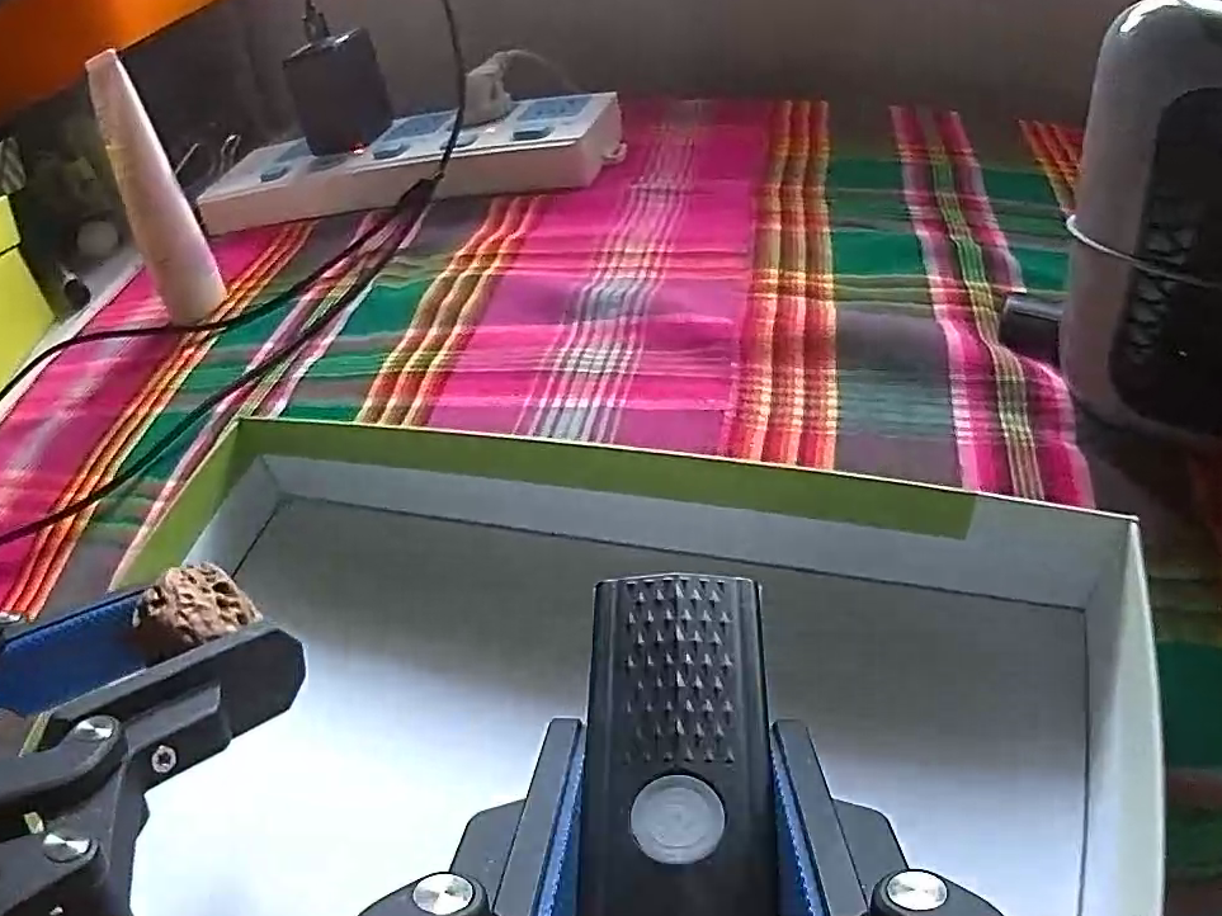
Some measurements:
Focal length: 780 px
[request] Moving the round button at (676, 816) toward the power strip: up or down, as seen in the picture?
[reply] Up
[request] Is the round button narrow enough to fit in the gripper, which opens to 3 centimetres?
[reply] Yes
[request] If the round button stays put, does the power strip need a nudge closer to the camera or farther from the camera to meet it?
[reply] Closer
